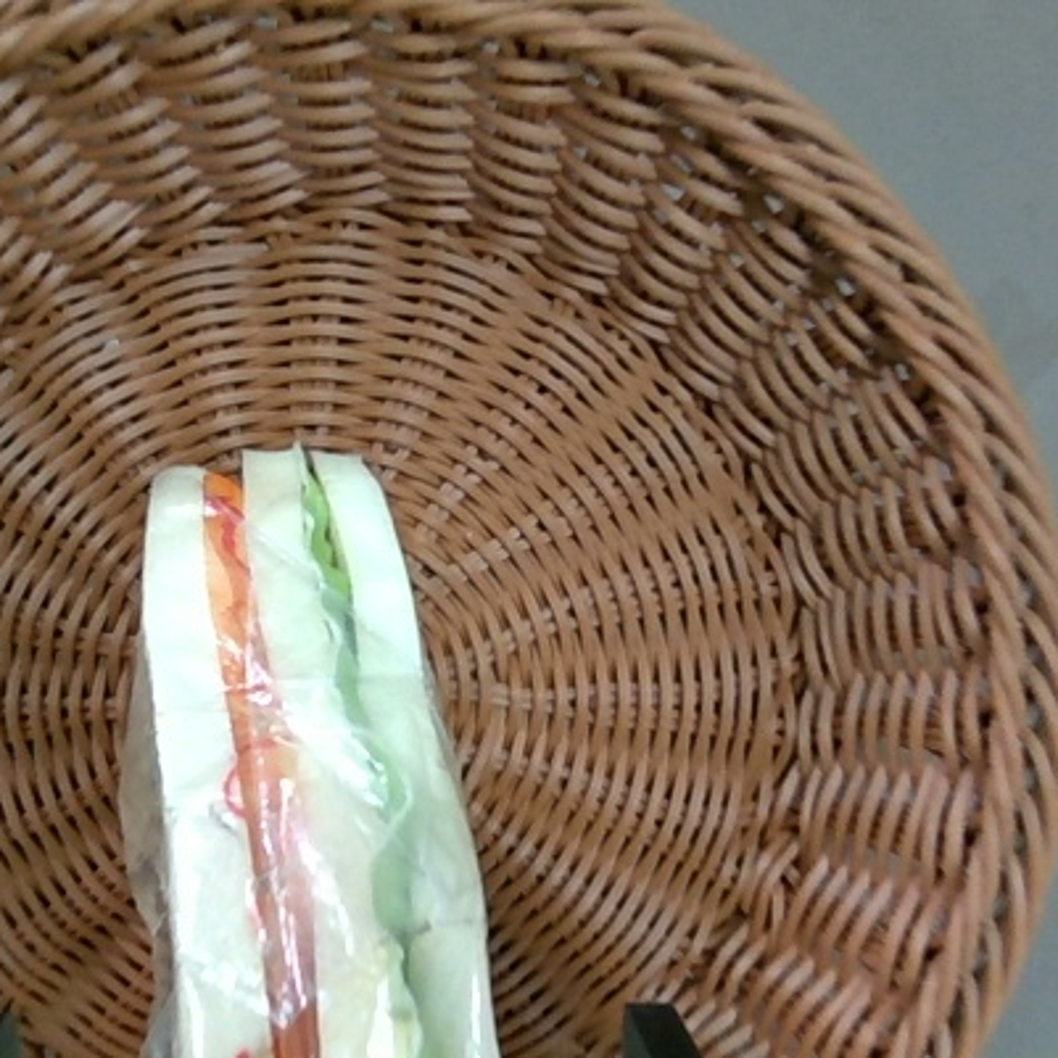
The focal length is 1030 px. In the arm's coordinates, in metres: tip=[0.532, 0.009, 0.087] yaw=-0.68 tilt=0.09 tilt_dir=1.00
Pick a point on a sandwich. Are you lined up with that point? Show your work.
Sandwich: at (304, 871)
Where the gripper would land: (314, 976)
Offset right in the picture ≈ -0.001 m
Offset up in the picture ≈ 0.019 m
Picture right, in the arm's axes = (cos(yaw), sin(yaw)) = (cos(-0.68), sin(-0.68)) = (0.778, -0.629)
Picture up, in the arm's axes = (-sin(yaw), cos(yaw)) = (0.629, 0.778)
Move = offset right × picture right + offset up × picture up = -0.001 × (0.778, -0.629) + 0.019 × (0.629, 0.778) = (0.011, 0.015) m
Goal = tip + move = (0.532, 0.009) + (0.011, 0.015) = (0.543, 0.024) m
Length of the move = √(0.011² + 0.015²) = 0.019 m
Lined up (within 0.02 m)? 0.019 < 0.02, so yes
